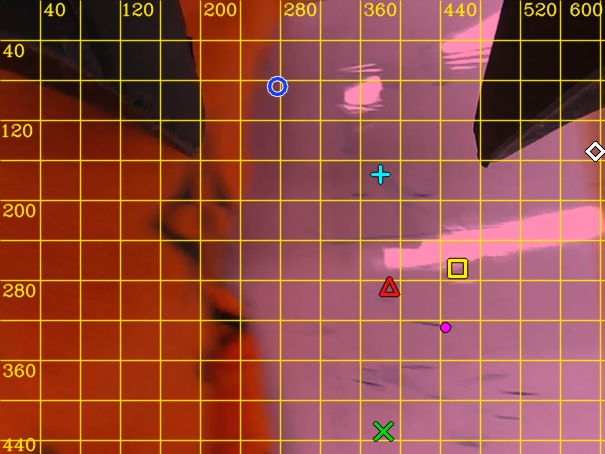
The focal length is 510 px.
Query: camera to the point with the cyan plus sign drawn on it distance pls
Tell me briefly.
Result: Its depth is about 0.270 meters.
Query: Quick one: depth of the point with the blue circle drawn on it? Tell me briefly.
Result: The camera is 0.282 meters from the point with the blue circle drawn on it.
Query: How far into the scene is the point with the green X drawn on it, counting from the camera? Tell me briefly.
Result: It's roughly 0.269 meters from the lens.
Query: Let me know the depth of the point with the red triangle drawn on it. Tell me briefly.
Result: 0.269 meters from the camera.
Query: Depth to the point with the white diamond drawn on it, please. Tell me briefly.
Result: The point with the white diamond drawn on it sits about 0.241 meters away.
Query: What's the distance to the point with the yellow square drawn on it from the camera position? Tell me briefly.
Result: It's 0.261 meters away.
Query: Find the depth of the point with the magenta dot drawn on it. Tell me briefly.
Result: Roughly 0.262 meters.
